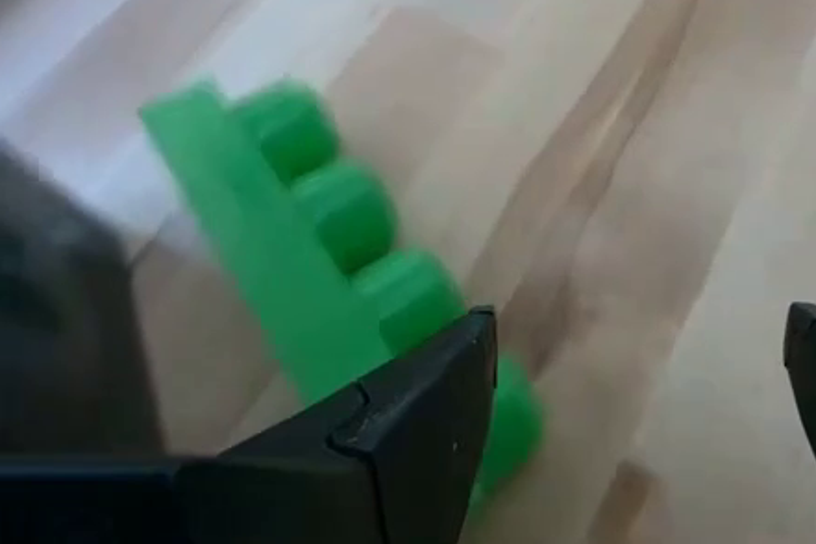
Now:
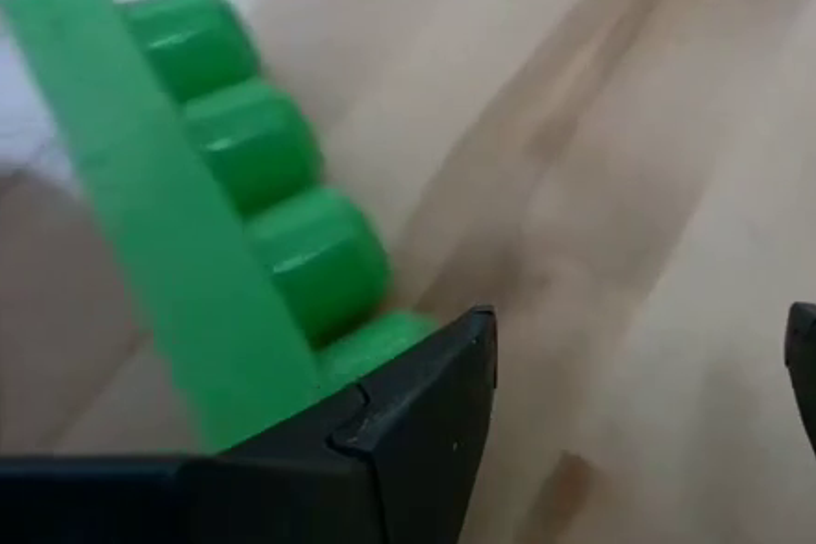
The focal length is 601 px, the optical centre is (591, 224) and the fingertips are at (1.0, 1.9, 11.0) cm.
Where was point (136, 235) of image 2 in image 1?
[264, 294]
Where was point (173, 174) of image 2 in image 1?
[288, 244]
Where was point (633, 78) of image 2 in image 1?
[661, 123]
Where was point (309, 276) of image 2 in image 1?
[403, 321]
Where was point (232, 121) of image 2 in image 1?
[328, 196]
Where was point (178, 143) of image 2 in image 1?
[290, 219]
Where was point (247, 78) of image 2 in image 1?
[334, 157]
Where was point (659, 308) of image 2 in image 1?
[696, 332]
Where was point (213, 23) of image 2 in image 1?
[303, 112]
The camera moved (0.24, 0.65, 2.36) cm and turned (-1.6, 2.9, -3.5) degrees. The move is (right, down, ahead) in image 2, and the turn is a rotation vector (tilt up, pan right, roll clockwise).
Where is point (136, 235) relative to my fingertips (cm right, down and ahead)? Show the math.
Same point in image 1: (264, 294)
Lens distortion: small
Without the rotation = (264, 294) rotated by (1.6, -2.9, 3.5) degrees = (221, 257)
Parallax in x = 221 - 136 = 85 px
Pixels from centre = 221 - 591 = -370 px
Depth = (focal length * move right - pixels from centre * move ahead) / parallax = (601 * 0.24 - (-370) * 2.36) / 85 = (144.24 - (-873.2)) / 85 = 1017.44 / 85 = 12.0 cm
Right of the camera = (x - centre x) * depth / focal length = (136 - 591) * 12.0 / 601 = -9.1 cm
Down from the camera = (y - centre y) * depth / focal length = (235 - 224) * 12.0 / 601 = 0.2 cm
From the fingertips = (right, down, depth) - fingertips = (-9.1, 0.2, 12.0) - (1.0, 1.9, 11.0) = (-10.1, -1.7, 1.0) cm
Between the fingers? no
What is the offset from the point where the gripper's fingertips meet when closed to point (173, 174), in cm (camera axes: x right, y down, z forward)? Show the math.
Same point in image 1: (288, 244)
Lens distortion: small
Without the rotation = (288, 244) rotated by (1.6, -2.9, 3.5) degrees = (249, 208)
Parallax in x = 249 - 173 = 76 px
Pixels from centre = 249 - 591 = -342 px
Depth = (focal length * move right - pixels from centre * move ahead) / parallax = (601 * 0.24 - (-342) * 2.36) / 76 = (144.24 - (-807.12)) / 76 = 951.36 / 76 = 12.5 cm
Right of the camera = (x - centre x) * depth / focal length = (173 - 591) * 12.5 / 601 = -8.7 cm
Down from the camera = (y - centre y) * depth / focal length = (174 - 224) * 12.5 / 601 = -1.0 cm
From the fingertips = (right, down, depth) - fingertips = (-8.7, -1.0, 12.5) - (1.0, 1.9, 11.0) = (-9.7, -2.9, 1.5) cm
Between the fingers? no
